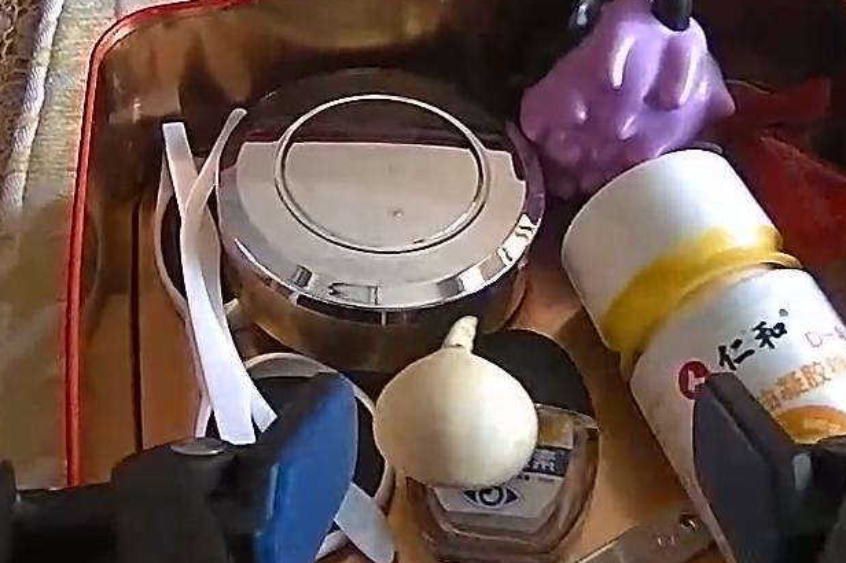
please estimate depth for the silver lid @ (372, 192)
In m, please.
About 0.227 metres
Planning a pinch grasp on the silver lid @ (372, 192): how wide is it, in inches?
About 2.9 inches
